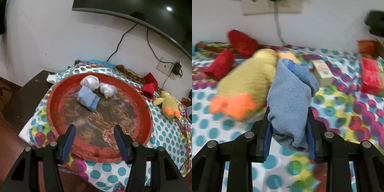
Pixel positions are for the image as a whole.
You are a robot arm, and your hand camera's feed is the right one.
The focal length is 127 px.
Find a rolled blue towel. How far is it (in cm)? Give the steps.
Location: (291, 95)
Edges: (266, 100), (308, 107)
Span in pixels = √((308 - 266)² + (107 - 100)²) = 43 px
Real span ≈ 3.5 cm
Distance = focal length × real span / span in pixels = 127 × 3.5 / 43 = 10.3 cm
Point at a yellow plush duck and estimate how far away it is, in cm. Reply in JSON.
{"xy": [250, 82], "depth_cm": 19.4}
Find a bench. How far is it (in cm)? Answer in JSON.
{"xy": [361, 109], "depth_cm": 22.3}
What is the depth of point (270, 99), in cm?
10.2
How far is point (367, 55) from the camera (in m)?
0.37
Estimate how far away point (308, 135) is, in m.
0.09
